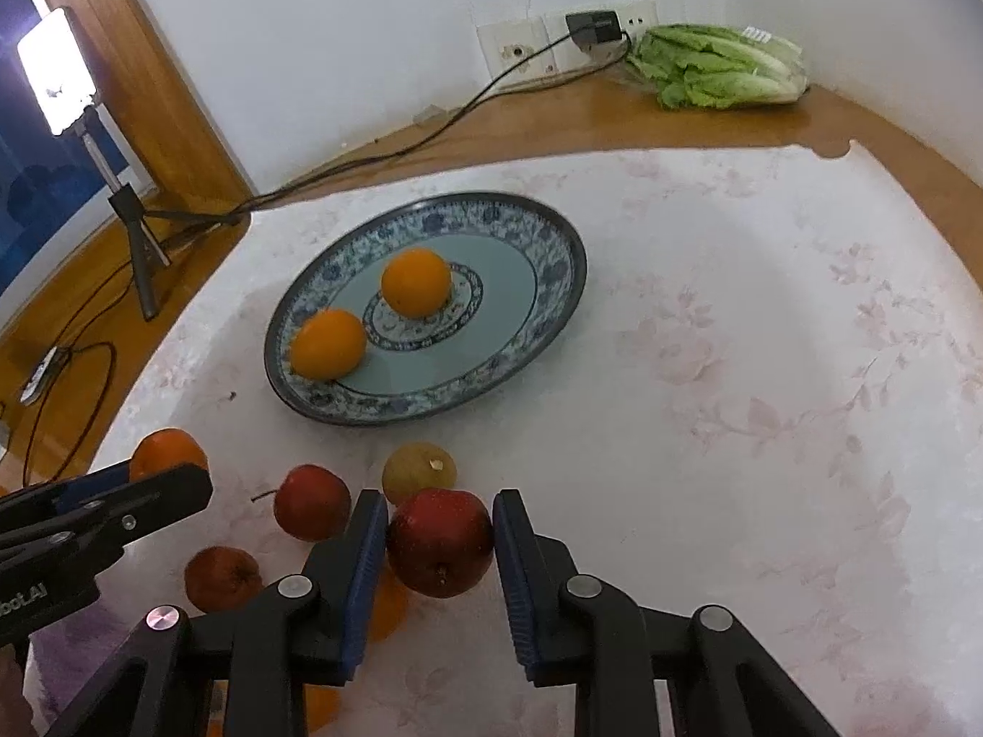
> If a cord tied at the lens exactly reached the red apple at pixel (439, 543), would it be too short for the yellow fruit at pixel (415, 280)?
yes
> Measuring distance in pixels from the image's bottom edge, which of the red apple or the yellow fruit at pixel (415, 280) is farther?
the yellow fruit
